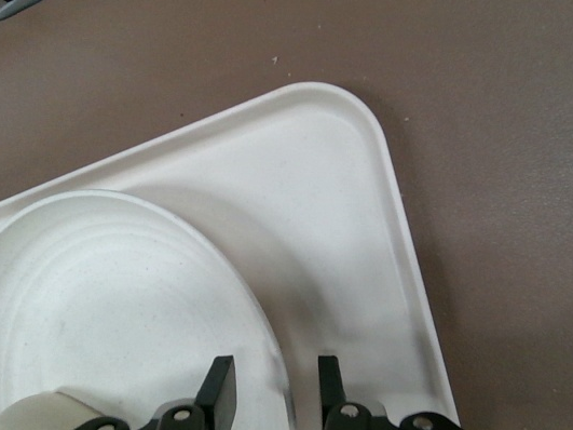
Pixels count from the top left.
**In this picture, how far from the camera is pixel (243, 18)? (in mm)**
193

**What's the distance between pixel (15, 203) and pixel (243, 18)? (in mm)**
155

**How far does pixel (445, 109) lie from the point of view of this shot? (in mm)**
158

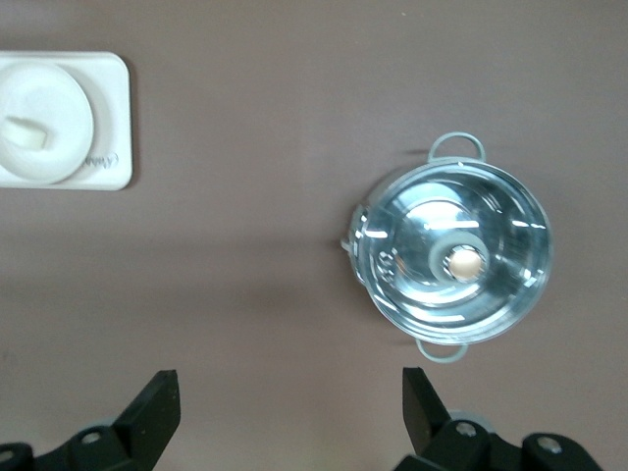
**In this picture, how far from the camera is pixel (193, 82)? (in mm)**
611

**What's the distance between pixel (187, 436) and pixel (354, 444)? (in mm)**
309

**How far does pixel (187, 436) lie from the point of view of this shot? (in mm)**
702

